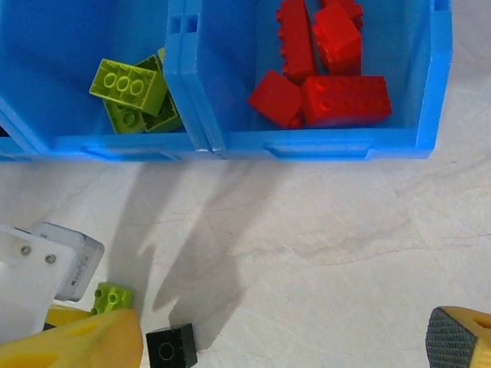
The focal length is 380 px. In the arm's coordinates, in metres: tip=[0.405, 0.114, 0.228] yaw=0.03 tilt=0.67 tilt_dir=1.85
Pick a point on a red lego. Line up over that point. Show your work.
Red lego: pixel (336, 101)
Going straight down, the gripper lands at: (336, 281)
Offset right in the image ≈ 0.008 m
Offset up in the image ≈ 0.127 m
Image right, in the arm's axes = (cos(yaw), sin(yaw)) = (cos(0.03), sin(0.03)) = (1.000, 0.030)
Image up, in the arm's axes = (-sin(yaw), cos(yaw)) = (-0.030, 1.000)
Move = offset right × image right + offset up × image up = 0.008 × (1.000, 0.030) + 0.127 × (-0.030, 1.000) = (0.004, 0.127) m
Target = tip + move = (0.405, 0.114) + (0.004, 0.127) = (0.409, 0.241) m
Length of the move = √(0.004² + 0.127²) = 0.127 m
Lined up before moving (within 0.02 m)? 0.127 ≥ 0.02, so no
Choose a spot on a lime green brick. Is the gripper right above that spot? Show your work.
Lime green brick: pixel (112, 296)
Going straight down, the gripper lands at: (336, 281)
Offset right in the image ≈ -0.190 m
Offset up in the image ≈ -0.012 m
Image right, in the arm's axes = (cos(yaw), sin(yaw)) = (cos(0.03), sin(0.03)) = (1.000, 0.030)
Image up, in the arm's axes = (-sin(yaw), cos(yaw)) = (-0.030, 1.000)
Move = offset right × image right + offset up × image up = -0.190 × (1.000, 0.030) + (-0.012) × (-0.030, 1.000) = (-0.190, -0.018) m
Target = tip + move = (0.405, 0.114) + (-0.190, -0.018) = (0.215, 0.096) m
Length of the move = √((-0.190)² + (-0.018)²) = 0.191 m
Lined up (within 0.02 m)? 0.191 ≥ 0.02, so no
